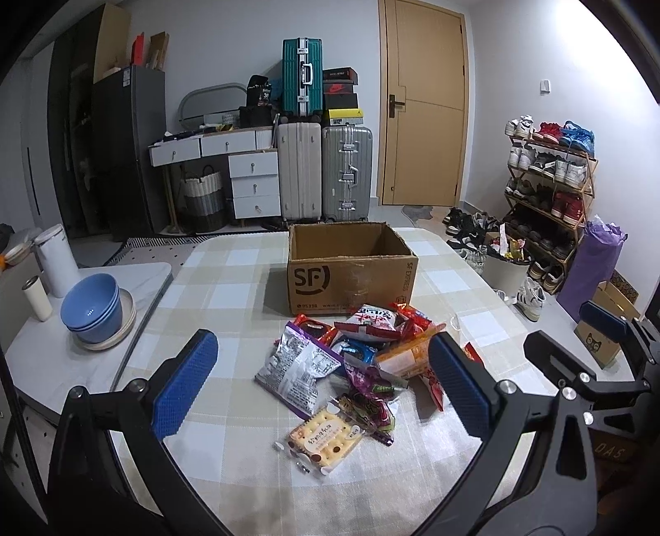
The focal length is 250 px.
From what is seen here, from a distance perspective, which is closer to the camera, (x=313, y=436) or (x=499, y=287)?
(x=313, y=436)

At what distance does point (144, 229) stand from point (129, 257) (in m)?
0.342

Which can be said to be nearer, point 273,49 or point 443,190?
point 273,49

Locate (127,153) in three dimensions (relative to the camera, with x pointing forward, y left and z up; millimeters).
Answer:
(1624, 1786, 948)

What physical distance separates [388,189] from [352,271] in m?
2.699

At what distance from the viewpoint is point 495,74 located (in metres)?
1.867

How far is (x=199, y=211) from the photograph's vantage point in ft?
7.060

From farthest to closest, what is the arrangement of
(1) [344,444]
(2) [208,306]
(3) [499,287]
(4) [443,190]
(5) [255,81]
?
(4) [443,190] → (5) [255,81] → (3) [499,287] → (2) [208,306] → (1) [344,444]

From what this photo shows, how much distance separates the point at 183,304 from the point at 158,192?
219.9 cm

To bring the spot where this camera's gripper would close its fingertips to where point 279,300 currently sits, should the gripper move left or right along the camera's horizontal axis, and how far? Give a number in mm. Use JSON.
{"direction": "left", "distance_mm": 104}

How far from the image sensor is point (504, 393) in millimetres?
58

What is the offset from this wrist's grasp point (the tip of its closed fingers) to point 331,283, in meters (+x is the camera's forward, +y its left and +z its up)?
(0.362, -0.012, -0.013)

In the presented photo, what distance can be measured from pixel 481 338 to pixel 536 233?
5.968ft

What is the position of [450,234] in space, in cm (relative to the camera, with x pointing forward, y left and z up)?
(228.7, -123.5, 23.7)

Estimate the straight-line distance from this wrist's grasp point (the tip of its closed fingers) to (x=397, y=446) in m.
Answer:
0.267

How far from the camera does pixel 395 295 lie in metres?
0.521

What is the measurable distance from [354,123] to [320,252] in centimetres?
188.4

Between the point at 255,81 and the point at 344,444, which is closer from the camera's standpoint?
the point at 344,444

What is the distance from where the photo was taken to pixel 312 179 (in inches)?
85.40

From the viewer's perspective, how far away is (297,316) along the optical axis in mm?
521

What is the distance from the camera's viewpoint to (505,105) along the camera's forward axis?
75.32 inches

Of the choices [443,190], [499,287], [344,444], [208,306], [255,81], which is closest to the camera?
[344,444]

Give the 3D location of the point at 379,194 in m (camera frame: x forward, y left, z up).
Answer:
(2.960, -0.659, 0.769)

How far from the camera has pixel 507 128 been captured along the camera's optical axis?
5.325 ft

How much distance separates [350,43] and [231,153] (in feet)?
5.812

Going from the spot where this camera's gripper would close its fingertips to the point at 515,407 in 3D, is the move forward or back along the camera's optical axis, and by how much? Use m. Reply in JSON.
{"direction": "back", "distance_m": 0.080}

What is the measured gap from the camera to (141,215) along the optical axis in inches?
76.08
